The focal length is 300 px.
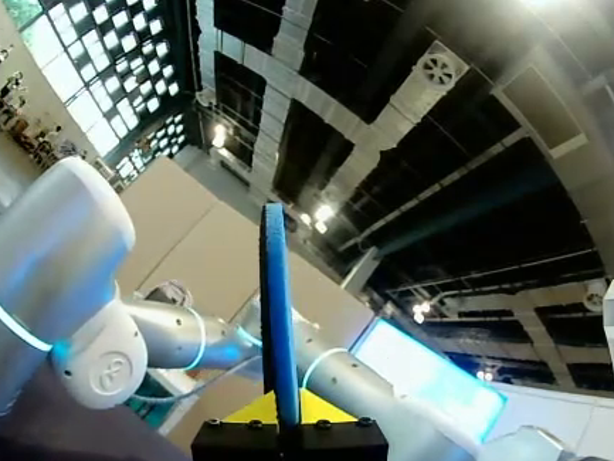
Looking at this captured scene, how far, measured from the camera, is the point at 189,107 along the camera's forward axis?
8430mm

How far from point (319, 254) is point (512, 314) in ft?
20.320

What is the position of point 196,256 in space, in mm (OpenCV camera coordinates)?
(-880, 188, 2274)

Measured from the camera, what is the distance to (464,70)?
12.422 ft

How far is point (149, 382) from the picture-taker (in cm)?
146.6

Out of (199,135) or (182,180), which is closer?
(182,180)

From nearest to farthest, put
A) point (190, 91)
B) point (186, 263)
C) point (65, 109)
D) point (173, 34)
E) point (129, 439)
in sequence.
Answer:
point (129, 439) < point (186, 263) < point (65, 109) < point (173, 34) < point (190, 91)

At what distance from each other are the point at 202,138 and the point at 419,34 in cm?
741.0

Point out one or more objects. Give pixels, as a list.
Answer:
- insole (275, 312)

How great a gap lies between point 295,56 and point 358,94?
1.422 meters

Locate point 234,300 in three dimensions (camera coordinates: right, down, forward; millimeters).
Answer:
(-540, 512, 2150)

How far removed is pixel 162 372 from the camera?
1395 millimetres

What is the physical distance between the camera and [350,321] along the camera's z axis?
2.094m

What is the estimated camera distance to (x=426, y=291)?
8535 millimetres

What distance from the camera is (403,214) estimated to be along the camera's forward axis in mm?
7043

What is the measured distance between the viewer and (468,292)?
7305mm

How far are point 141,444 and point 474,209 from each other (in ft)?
20.198

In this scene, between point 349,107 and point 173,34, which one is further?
point 173,34
